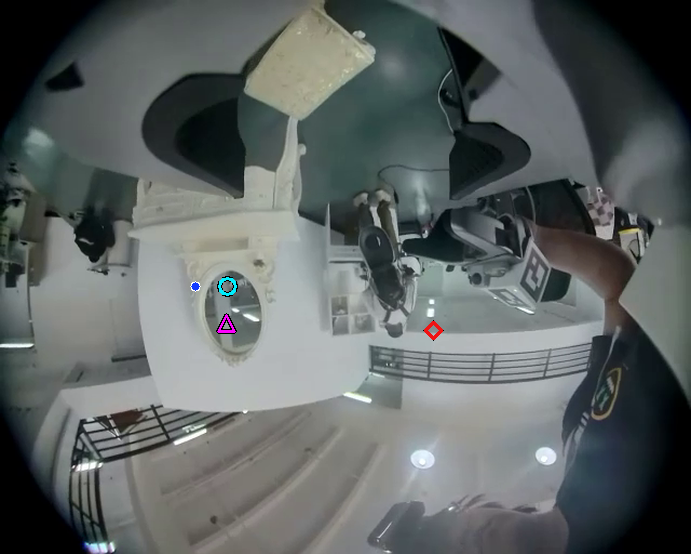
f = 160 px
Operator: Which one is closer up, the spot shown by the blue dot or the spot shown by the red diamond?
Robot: The spot shown by the blue dot is nearer the lens.
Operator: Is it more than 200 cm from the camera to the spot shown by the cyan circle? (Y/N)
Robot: N.
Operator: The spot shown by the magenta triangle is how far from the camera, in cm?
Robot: Around 101.3 cm.
